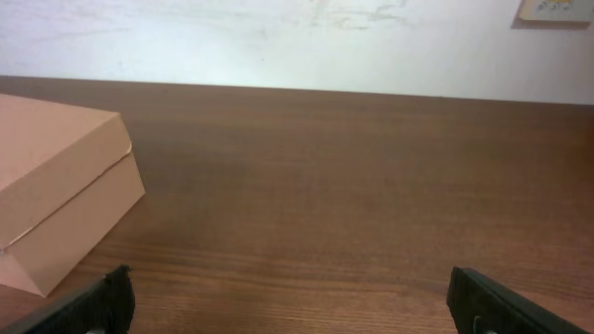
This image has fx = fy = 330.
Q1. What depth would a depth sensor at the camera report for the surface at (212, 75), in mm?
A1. Roughly 605 millimetres

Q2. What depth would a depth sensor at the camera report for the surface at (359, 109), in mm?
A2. Roughly 552 millimetres

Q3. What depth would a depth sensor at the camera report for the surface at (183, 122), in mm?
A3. Roughly 493 millimetres

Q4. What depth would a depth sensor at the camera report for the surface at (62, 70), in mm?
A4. Roughly 609 millimetres

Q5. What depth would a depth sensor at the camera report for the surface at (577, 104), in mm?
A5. Roughly 608 millimetres

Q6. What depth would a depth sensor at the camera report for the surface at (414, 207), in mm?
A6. Roughly 361 millimetres

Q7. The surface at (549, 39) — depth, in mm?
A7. Roughly 546 millimetres

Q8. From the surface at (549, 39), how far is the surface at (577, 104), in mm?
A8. Roughly 152 millimetres

